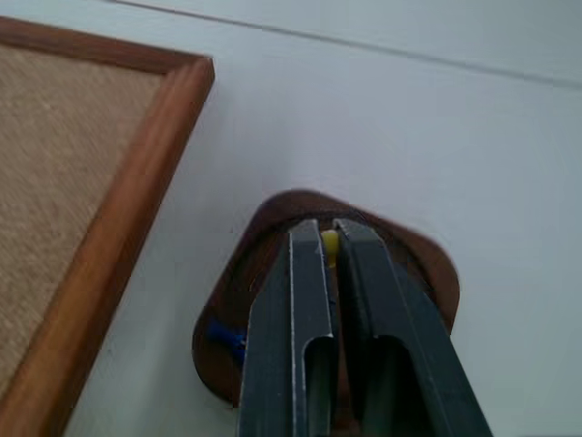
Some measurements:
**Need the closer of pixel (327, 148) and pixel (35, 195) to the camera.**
Pixel (35, 195).

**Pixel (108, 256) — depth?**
14.4 cm.

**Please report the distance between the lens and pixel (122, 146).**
17.8 cm.

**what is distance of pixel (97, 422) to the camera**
12.6 cm.

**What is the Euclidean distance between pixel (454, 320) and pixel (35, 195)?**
19.0 cm.

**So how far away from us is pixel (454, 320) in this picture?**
14.4 cm.

